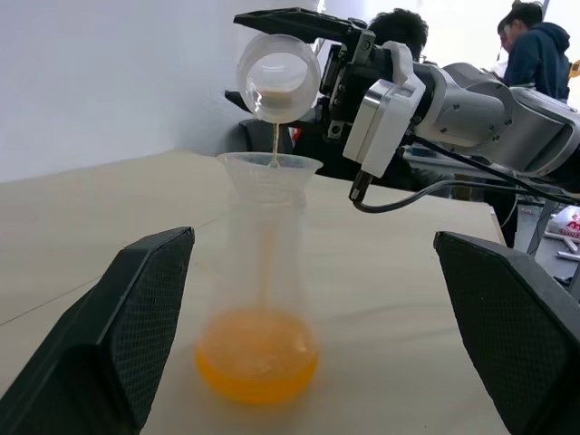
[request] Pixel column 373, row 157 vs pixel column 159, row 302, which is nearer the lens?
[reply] Closer: pixel column 159, row 302
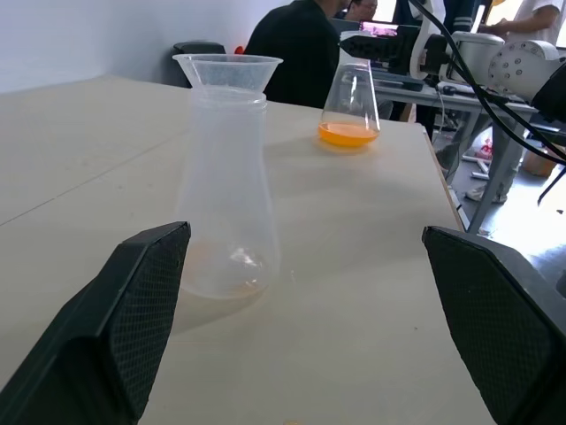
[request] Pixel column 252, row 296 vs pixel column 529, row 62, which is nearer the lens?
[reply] Closer: pixel column 252, row 296
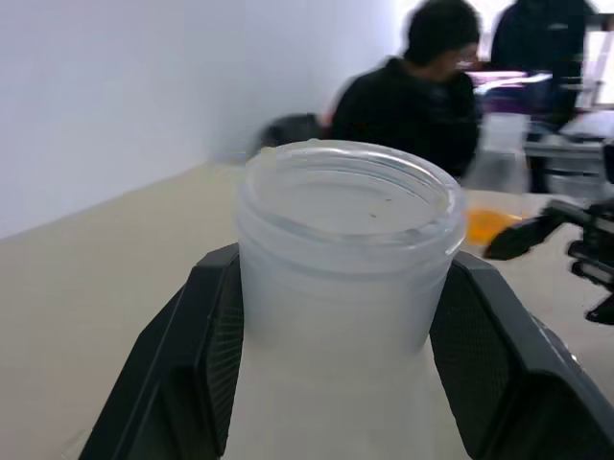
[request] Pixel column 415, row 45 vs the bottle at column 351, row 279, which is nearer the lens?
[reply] Closer: the bottle at column 351, row 279
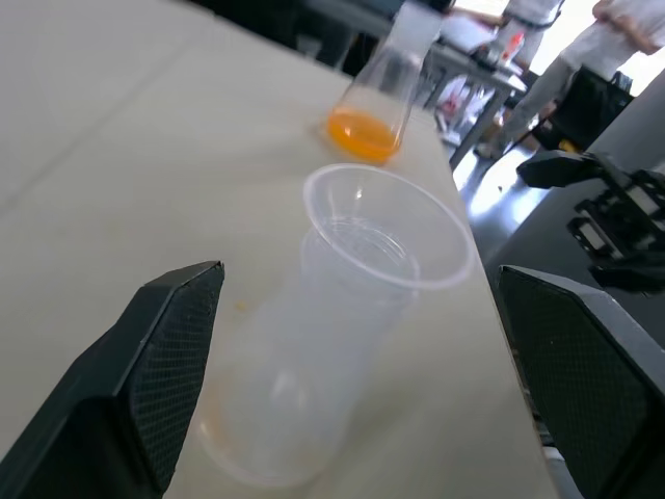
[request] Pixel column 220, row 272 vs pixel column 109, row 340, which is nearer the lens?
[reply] Closer: pixel column 109, row 340
